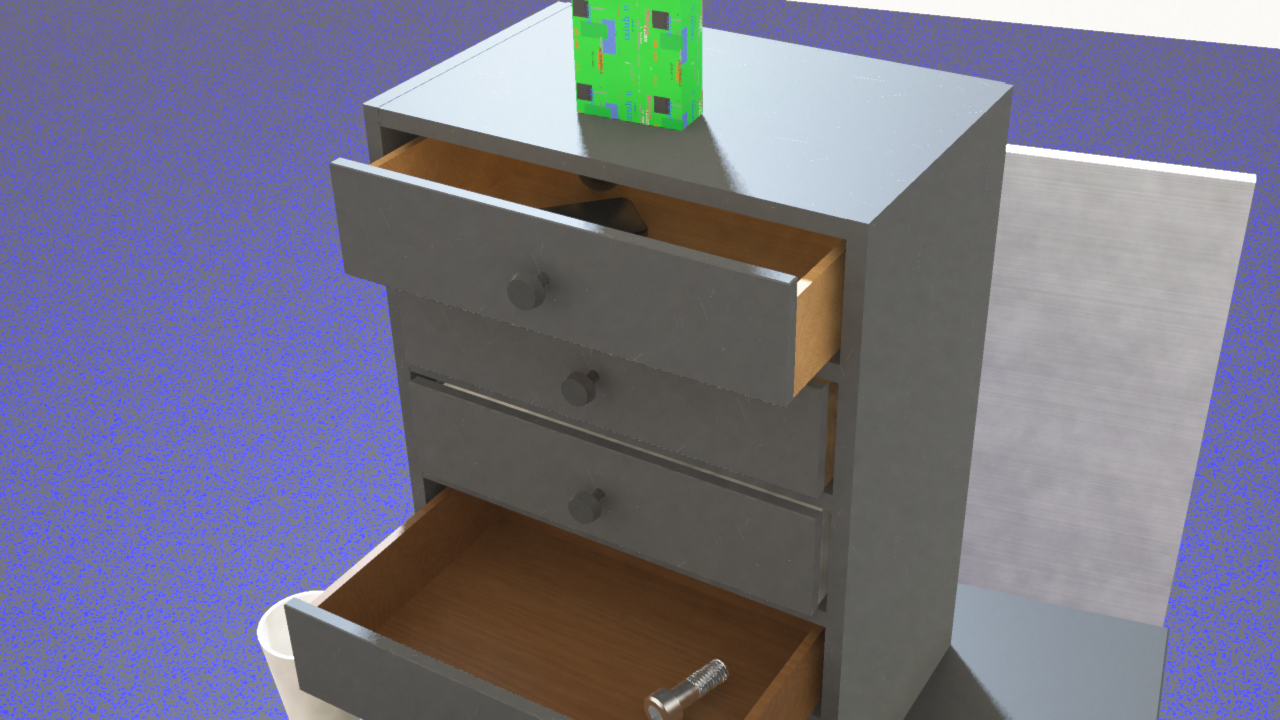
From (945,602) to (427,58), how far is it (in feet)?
14.368

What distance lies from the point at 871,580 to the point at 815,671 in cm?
8.9

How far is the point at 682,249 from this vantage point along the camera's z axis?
1.006 meters

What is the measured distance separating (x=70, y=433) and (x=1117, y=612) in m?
2.465

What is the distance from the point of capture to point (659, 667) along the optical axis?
1.289m

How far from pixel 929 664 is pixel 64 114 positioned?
174.09 inches

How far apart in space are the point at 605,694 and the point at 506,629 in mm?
120

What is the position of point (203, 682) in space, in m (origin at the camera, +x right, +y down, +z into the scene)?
(-0.799, 0.590, 2.790)

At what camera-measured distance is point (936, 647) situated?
1448mm

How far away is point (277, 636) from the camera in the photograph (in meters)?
1.399

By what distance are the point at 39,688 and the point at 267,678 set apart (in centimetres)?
41.5

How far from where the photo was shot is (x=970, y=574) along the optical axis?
199.8cm

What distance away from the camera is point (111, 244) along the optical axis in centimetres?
429.1

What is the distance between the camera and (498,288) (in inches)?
43.46

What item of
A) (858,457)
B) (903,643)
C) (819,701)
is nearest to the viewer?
(858,457)

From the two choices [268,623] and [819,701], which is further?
[268,623]

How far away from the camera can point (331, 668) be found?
1235mm

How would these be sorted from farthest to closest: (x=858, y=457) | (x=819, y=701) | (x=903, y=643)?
(x=903, y=643)
(x=819, y=701)
(x=858, y=457)

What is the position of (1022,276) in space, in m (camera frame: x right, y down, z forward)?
(0.440, -0.096, 1.755)

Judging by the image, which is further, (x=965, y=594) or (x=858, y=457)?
(x=965, y=594)

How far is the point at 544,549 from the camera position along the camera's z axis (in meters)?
1.427

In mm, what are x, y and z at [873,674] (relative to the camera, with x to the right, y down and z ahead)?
(197, 265, 1284)

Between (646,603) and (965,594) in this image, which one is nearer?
(646,603)
